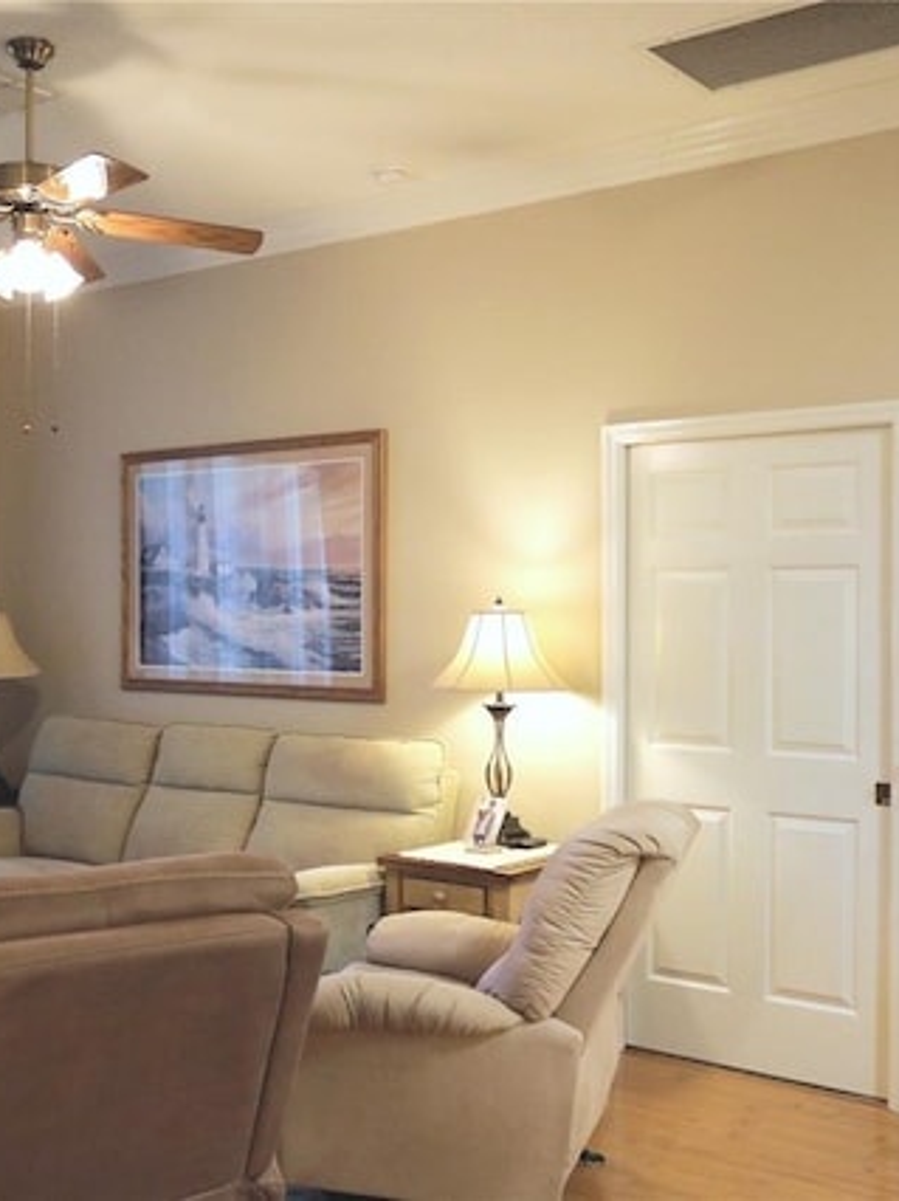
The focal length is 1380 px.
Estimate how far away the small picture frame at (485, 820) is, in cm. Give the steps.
Opposite edges: (494, 796), (481, 851)
Real size ≈ 18.3 cm
Size in pixels = sqrt((494 - 481)^2 + (851 - 796)^2) = 57 px
Depth = focal length * real size / size in pixels = 1380 * 18.3 / 57 = 443.1 cm
